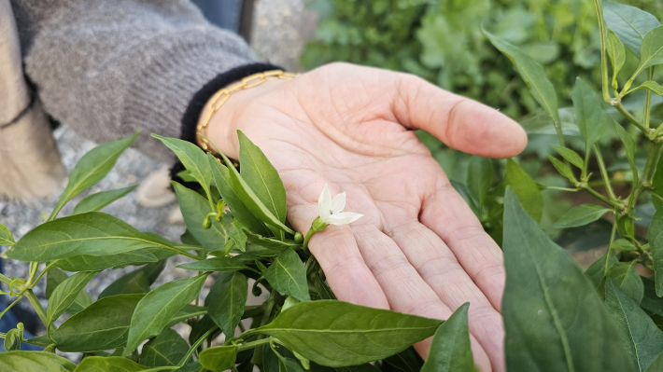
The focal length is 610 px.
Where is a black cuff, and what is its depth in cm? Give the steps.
Location: (204, 99)
Edges: (170, 176), (250, 63)
Apparent size = sqrt((250 - 170)**2 + (176 - 63)**2) = 138 px
Real size ~ 8.3 cm
Depth = focal length * real size / apparent size = 610 * 8.3 / 138 = 36.7 cm
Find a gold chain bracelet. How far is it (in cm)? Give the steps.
Location: (227, 94)
Edges: (196, 131), (282, 70)
Apparent size = sqrt((282 - 196)**2 + (131 - 70)**2) = 105 px
Real size ~ 6.3 cm
Depth = focal length * real size / apparent size = 610 * 6.3 / 105 = 36.6 cm
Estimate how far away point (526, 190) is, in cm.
24.8
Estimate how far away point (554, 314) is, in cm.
17.5
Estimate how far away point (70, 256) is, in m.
0.211
